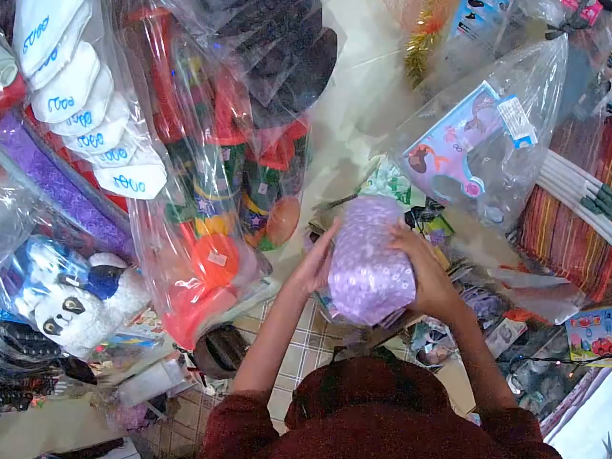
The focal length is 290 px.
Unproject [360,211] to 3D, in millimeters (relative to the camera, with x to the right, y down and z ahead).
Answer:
(95, -31, 503)

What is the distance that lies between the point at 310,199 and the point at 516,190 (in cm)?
55.8

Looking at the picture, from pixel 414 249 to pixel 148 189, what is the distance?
31.6 centimetres

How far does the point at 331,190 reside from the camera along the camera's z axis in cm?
82.3

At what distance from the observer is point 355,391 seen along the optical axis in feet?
1.567

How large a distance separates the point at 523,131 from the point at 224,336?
136.6cm

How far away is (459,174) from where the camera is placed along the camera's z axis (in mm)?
388

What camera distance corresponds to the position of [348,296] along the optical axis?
377mm

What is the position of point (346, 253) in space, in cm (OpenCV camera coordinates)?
(5.6, 3.3, 40.4)

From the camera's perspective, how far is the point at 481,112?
30.7cm

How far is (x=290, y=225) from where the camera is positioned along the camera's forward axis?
0.456 meters

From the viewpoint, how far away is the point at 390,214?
0.480 metres

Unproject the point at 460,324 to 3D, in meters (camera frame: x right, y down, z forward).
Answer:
(0.211, 0.129, 0.345)

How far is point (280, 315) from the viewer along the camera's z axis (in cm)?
43.7

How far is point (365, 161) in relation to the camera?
0.775 meters
